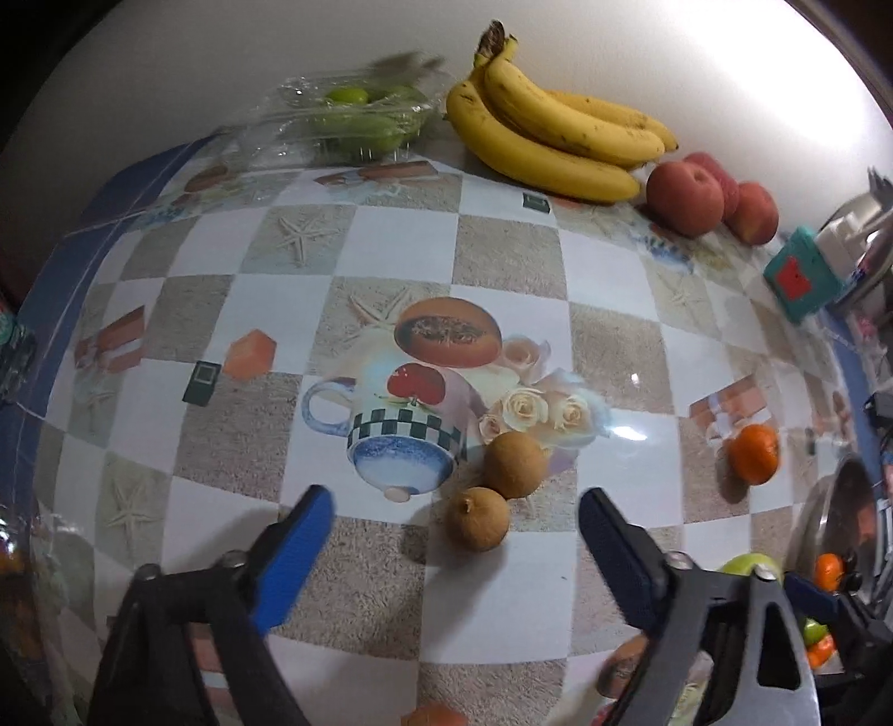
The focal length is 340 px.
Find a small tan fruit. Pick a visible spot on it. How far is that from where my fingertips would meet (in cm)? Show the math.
Where the fingertips would meet: at (451, 482), depth: about 13.1 cm
Small tan fruit: at (516, 464), depth: about 12.8 cm
Forward = object depth - fingertip depth = 12.8 - 13.1 = -0.3 cm
Right of the fingertips: about 2.5 cm
Down from the fingertips: about -0.7 cm
Total distance = sqrt(forward^2 + right^2 + down^2) = sqrt((-0.3)^2 + 2.5^2 + (-0.7)^2) = 2.6 cm
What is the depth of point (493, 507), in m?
0.122
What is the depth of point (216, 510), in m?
0.127
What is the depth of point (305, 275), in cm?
17.7
